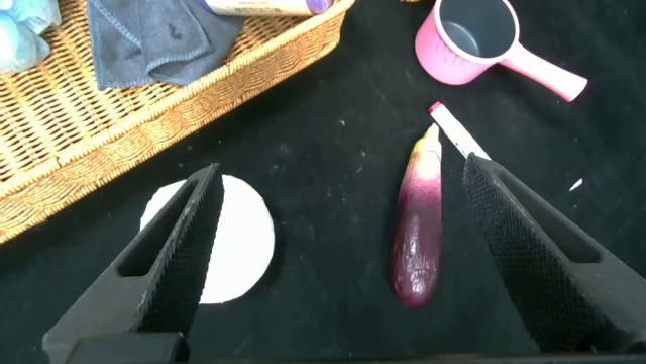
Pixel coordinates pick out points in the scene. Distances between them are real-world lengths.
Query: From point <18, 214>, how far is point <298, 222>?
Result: 21.0 centimeters
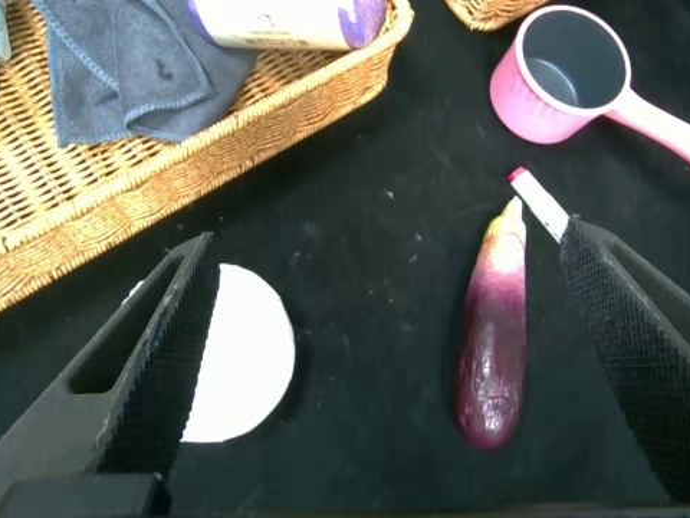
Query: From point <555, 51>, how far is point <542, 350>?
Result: 23.2 centimeters
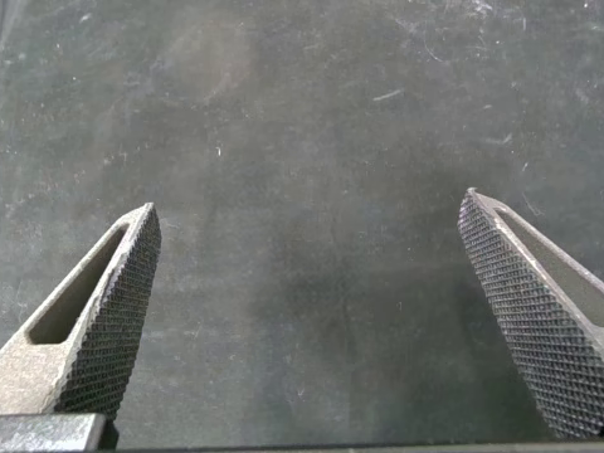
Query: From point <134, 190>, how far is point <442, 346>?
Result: 19.1 centimeters
